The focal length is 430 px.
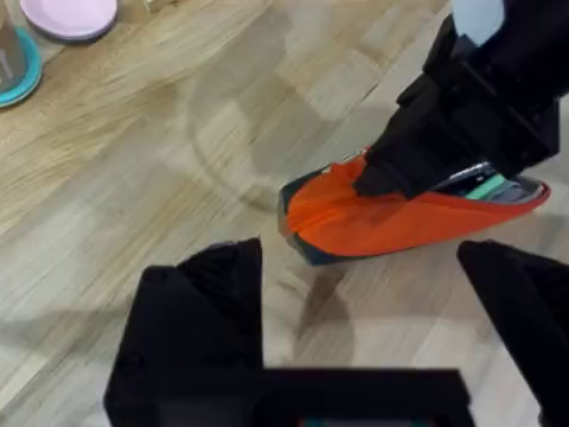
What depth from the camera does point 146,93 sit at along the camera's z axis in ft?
1.254

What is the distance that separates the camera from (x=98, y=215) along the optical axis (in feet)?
1.112

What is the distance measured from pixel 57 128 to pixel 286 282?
0.754 feet

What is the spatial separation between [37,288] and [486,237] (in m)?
0.407

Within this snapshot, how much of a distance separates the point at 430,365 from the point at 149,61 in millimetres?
371

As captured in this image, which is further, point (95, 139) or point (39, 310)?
point (95, 139)

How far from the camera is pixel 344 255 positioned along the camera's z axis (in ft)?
1.168

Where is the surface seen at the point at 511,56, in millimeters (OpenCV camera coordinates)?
(104, -72, 204)

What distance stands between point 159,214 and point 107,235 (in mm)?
44

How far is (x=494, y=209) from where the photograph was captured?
333 millimetres

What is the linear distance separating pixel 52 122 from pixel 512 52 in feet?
1.083

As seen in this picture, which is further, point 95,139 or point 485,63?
point 95,139

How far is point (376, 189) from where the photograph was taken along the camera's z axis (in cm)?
28.2

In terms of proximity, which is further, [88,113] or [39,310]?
[88,113]

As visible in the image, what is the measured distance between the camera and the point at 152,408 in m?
0.094

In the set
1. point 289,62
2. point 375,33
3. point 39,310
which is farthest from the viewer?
point 375,33

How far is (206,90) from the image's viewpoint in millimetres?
401

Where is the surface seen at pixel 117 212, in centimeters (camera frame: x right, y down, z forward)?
(-13.5, 0.0, 34.4)

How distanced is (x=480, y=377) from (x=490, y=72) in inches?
11.58

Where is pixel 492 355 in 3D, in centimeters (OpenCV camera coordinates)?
(19.0, 13.0, 40.4)

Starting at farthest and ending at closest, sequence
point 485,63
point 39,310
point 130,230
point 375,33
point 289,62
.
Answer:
point 375,33
point 289,62
point 130,230
point 39,310
point 485,63

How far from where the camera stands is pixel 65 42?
374 millimetres

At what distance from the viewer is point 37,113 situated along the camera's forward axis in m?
0.348
